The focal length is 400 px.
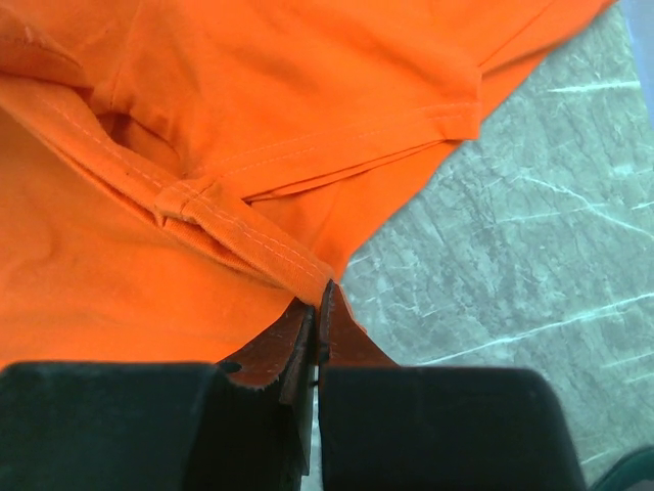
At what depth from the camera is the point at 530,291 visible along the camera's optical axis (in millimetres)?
256

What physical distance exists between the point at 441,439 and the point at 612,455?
0.358 meters

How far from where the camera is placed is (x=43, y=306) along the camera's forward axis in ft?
0.596

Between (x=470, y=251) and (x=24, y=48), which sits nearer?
(x=24, y=48)

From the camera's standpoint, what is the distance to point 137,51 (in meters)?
0.173

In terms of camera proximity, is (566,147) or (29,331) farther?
(566,147)

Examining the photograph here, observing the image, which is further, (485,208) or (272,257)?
(485,208)

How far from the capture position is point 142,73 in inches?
6.92

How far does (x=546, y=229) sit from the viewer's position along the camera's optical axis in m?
0.252

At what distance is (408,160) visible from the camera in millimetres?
216

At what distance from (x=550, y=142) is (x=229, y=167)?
19.1 centimetres

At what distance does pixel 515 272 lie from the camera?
0.252 meters

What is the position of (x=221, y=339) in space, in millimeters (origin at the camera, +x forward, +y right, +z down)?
(192, -54, 46)

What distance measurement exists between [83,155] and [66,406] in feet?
0.462

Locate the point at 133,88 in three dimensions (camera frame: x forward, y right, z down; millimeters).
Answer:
(176, -89, -68)

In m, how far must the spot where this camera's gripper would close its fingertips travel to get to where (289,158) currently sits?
0.075

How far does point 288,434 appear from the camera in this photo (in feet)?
0.197

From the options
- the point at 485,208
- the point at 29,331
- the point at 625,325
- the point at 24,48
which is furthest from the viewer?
the point at 625,325

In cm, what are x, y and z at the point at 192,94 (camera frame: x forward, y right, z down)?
(18.0, -6.4, -6.7)

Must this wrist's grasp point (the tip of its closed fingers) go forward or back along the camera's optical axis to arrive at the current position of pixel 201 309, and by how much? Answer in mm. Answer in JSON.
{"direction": "forward", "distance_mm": 39}

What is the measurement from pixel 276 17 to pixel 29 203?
0.446 ft

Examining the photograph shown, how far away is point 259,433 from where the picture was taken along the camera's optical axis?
5.2 cm

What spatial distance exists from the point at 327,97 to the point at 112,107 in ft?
0.316

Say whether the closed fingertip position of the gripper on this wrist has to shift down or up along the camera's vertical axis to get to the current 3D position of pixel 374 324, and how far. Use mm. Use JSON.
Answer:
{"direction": "down", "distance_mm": 29}

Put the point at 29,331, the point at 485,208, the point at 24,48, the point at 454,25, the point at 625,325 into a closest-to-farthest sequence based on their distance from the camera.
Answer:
the point at 24,48
the point at 29,331
the point at 454,25
the point at 485,208
the point at 625,325

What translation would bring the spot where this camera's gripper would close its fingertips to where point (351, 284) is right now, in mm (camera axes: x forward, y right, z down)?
(80, 15, 5)

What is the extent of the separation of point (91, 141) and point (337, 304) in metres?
0.109
